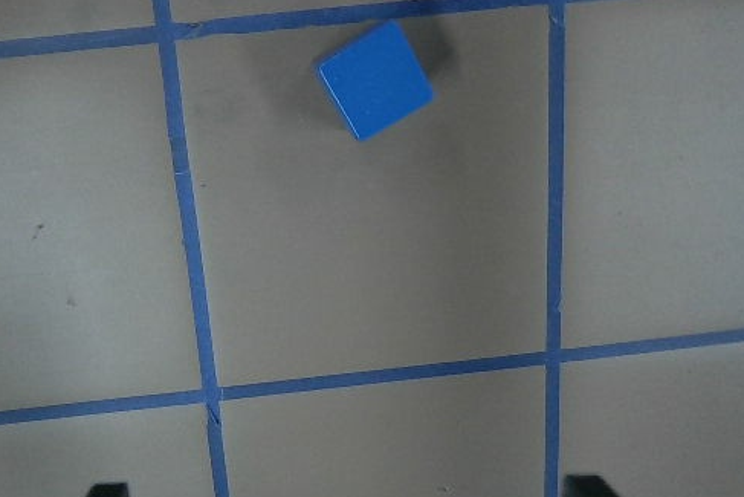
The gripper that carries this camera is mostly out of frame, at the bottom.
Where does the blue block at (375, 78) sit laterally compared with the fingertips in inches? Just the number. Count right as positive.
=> 1.4
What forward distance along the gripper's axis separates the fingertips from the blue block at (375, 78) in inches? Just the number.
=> 9.6
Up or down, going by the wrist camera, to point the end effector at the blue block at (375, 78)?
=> up
